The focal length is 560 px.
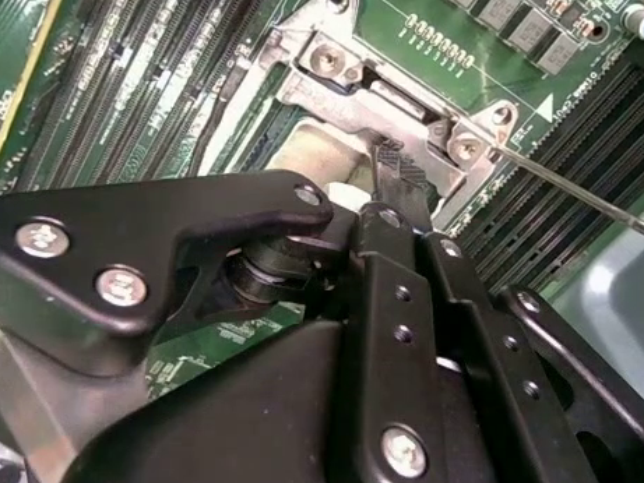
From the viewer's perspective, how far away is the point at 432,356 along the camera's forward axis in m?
0.086

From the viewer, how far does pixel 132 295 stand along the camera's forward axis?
7.2cm

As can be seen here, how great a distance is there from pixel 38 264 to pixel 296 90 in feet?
0.285

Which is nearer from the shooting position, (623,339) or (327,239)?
(327,239)

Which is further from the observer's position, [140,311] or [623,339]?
[623,339]

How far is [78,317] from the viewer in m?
0.067

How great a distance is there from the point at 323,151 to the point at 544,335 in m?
0.073

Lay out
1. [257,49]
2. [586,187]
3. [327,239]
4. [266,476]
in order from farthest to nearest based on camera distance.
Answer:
[586,187], [257,49], [327,239], [266,476]

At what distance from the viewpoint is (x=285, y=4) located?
0.133 meters

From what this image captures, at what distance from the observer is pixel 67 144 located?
151 mm

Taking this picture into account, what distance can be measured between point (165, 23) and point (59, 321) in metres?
0.092

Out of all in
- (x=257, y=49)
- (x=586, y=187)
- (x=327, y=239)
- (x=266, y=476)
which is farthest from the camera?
(x=586, y=187)

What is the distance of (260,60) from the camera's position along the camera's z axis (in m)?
0.141

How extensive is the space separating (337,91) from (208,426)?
0.099m

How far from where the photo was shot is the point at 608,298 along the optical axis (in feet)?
0.584

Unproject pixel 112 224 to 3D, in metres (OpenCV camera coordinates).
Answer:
(-0.030, -0.003, 0.081)

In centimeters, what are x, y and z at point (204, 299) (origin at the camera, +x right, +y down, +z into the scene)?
(-2.2, 1.1, 10.8)

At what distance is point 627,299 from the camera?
0.565 ft

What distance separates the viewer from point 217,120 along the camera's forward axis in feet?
0.493

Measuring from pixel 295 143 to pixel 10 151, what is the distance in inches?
3.07

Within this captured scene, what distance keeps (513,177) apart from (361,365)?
0.109 m

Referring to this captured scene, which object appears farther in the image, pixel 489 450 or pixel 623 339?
pixel 623 339

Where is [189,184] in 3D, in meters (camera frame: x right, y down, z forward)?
(-0.024, -0.010, 0.100)
